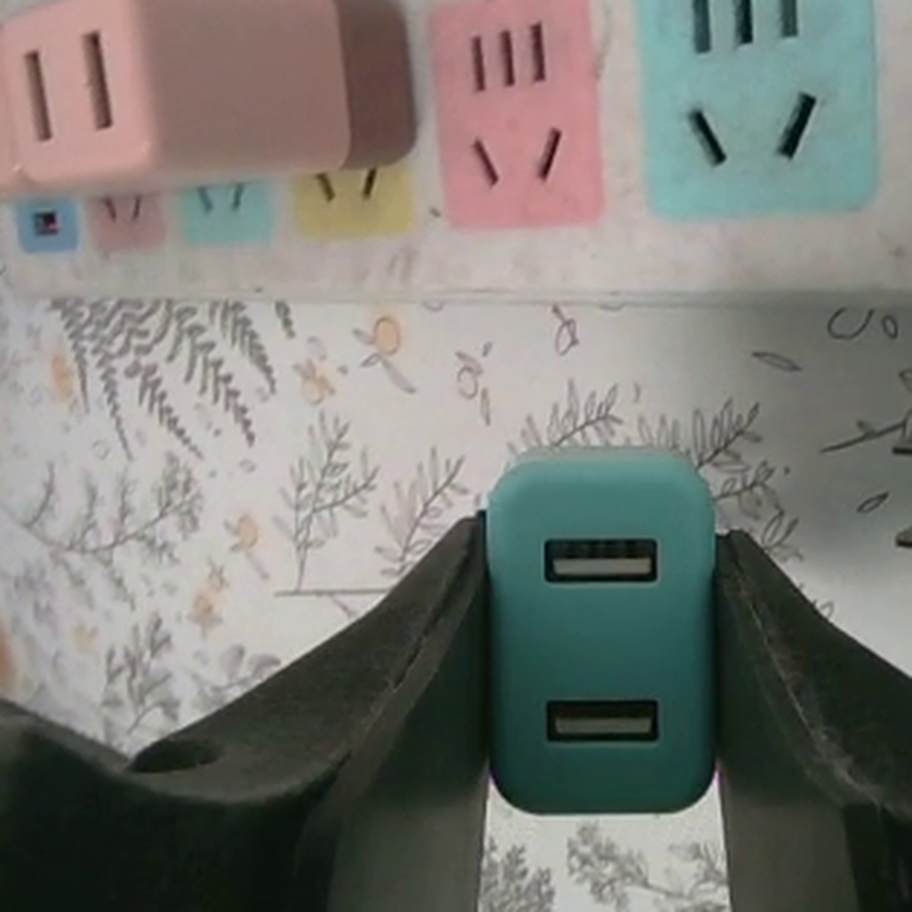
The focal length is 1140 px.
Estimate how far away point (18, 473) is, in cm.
40.3
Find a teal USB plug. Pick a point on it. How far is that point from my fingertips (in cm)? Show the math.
Where the fingertips would meet: pixel (606, 556), depth: about 14.9 cm
Teal USB plug: pixel (600, 632), depth: about 12.6 cm
Ahead = object depth - fingertip depth = 12.6 - 14.9 = -2.3 cm
Right of the fingertips: about 0.0 cm
Down from the fingertips: about 0.6 cm
Total distance = sqrt(ahead^2 + right^2 + down^2) = sqrt((-2.3)^2 + 0.0^2 + 0.6^2) = 2.4 cm
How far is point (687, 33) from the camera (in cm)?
14.2
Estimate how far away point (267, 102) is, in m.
0.16
